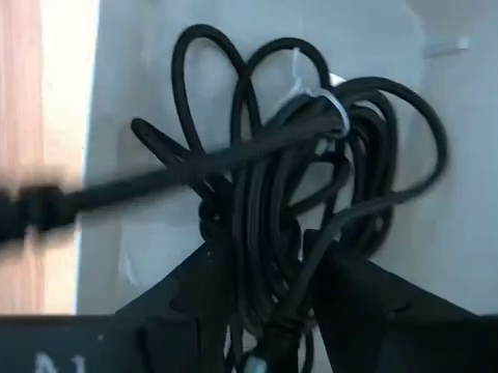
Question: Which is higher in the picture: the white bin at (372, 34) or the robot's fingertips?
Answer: the white bin at (372, 34)

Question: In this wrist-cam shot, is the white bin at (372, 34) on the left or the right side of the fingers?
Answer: right

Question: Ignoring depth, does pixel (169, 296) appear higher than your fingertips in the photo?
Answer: nope

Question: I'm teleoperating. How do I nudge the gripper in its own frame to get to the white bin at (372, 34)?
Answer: right: 5.2 centimeters / up: 7.0 centimeters / forward: 6.7 centimeters

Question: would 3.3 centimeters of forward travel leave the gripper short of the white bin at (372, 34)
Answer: yep

